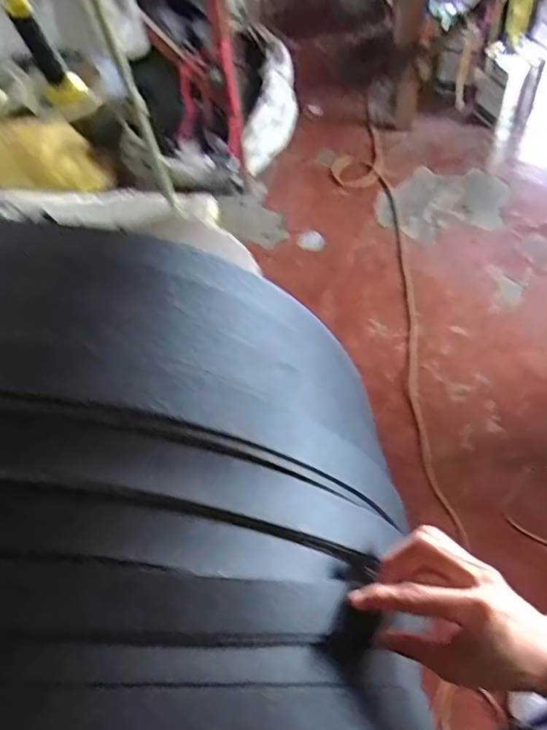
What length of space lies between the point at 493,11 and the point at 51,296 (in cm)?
237.9

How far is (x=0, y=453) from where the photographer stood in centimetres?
29.2

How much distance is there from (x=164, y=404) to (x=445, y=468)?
1.451 m

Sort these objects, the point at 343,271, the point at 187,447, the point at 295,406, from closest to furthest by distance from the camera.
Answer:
the point at 187,447 < the point at 295,406 < the point at 343,271

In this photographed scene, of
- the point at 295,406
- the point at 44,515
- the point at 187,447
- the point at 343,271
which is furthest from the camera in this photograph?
the point at 343,271

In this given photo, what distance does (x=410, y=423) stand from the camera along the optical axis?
1666 millimetres

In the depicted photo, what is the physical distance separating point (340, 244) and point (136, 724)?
6.872 ft

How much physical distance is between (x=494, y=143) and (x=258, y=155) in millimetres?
1024

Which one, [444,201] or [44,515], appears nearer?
[44,515]

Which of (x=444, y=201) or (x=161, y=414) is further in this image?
(x=444, y=201)

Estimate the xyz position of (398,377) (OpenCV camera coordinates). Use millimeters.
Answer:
(425, 66, 1794)

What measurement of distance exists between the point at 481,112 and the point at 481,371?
124.6 centimetres

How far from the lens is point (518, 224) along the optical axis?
213.7cm

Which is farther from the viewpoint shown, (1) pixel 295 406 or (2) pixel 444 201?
(2) pixel 444 201

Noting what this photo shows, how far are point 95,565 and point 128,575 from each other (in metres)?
0.017

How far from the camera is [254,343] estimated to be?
0.361 meters

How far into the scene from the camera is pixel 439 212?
2.277 metres

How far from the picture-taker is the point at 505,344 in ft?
6.091

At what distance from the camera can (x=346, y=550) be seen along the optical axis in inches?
13.53

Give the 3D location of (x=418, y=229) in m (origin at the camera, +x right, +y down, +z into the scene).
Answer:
(0.593, -0.486, 2.262)

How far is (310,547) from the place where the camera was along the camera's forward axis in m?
0.333

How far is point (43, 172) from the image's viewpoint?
7.821 feet

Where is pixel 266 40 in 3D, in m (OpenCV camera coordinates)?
(0.015, -1.107, 2.342)
